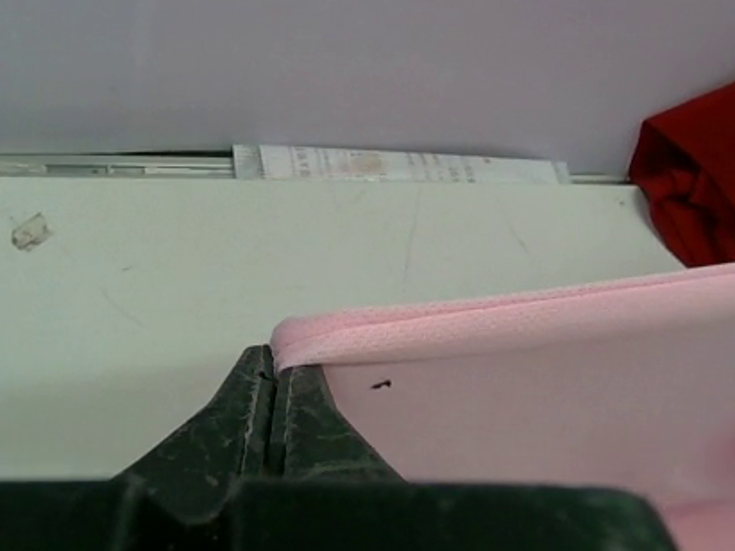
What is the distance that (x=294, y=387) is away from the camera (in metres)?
0.118

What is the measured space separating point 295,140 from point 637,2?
285 mm

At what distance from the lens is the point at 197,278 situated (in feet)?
1.579

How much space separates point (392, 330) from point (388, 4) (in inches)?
16.23

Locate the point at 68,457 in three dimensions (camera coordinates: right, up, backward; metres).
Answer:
(-0.171, -0.104, -0.386)

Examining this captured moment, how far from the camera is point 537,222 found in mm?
619

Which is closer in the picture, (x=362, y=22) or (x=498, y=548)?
(x=498, y=548)

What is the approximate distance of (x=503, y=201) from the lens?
0.622 m

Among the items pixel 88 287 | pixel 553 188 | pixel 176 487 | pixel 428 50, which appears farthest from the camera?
pixel 553 188

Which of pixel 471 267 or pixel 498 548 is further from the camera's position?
pixel 471 267

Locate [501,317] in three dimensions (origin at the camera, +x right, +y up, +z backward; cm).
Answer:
(2.8, -0.9, -14.9)

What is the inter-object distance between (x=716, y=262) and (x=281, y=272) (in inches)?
15.64

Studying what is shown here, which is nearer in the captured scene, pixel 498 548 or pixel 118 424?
pixel 498 548

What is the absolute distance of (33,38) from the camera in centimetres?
44.5

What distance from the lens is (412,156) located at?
0.637 m

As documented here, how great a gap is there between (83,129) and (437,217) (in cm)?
28.9

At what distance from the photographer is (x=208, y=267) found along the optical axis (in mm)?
489

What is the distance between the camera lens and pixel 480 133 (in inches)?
25.26

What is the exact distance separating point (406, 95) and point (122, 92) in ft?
0.741

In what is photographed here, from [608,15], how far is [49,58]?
417mm

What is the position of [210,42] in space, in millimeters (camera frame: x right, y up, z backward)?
(-111, 164, -487)

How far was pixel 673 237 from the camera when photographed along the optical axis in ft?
2.150

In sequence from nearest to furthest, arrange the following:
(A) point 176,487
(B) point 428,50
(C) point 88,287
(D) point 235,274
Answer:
(A) point 176,487
(C) point 88,287
(D) point 235,274
(B) point 428,50
